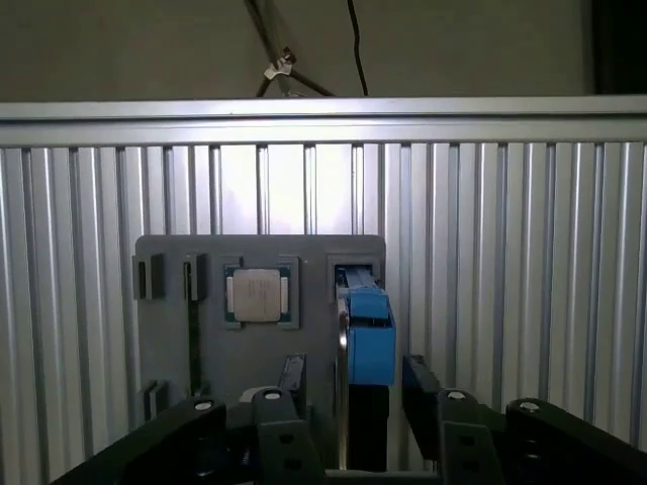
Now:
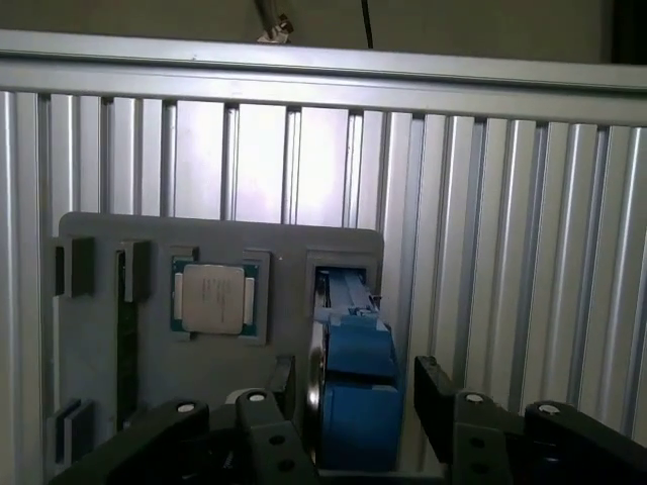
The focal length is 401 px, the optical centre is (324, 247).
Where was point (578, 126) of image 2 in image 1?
[533, 144]
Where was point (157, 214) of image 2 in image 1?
[208, 232]
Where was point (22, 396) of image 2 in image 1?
[112, 379]
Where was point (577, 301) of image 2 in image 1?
[543, 282]
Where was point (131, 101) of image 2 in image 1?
[185, 148]
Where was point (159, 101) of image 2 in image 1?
[206, 146]
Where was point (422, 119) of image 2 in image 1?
[408, 147]
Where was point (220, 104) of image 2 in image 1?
[253, 145]
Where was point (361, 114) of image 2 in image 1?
[361, 146]
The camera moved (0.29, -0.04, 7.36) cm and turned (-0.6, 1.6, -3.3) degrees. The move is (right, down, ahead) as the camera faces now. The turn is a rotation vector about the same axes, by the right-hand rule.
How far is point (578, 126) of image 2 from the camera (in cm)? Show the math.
In image 1: (533, 144)
Lens distortion: small
Corrected for the turn = (533, 144) rotated by (0.6, -1.6, 3.3) degrees = (525, 153)
Shift in x = 525 - 578 = -53 px
Pixels from centre = 525 - 324 = 201 px
Depth = (focal length * move right - pixels from centre * move ahead) / shift = (401 * 0.29 - 201 * 7.36) / (-53) = (116.29 - 1479.36) / (-53) = -1363.07 / (-53) = 25.7 cm
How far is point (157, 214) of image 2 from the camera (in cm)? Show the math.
In image 1: (208, 232)
Lens distortion: small
Corrected for the turn = (208, 232) rotated by (0.6, -1.6, 3.3) degrees = (197, 221)
Shift in x = 197 - 157 = 40 px
Pixels from centre = 197 - 324 = -127 px
Depth = (focal length * move right - pixels from centre * move ahead) / shift = (401 * 0.29 - (-127) * 7.36) / 40 = (116.29 - (-934.72)) / 40 = 1051.01 / 40 = 26.3 cm
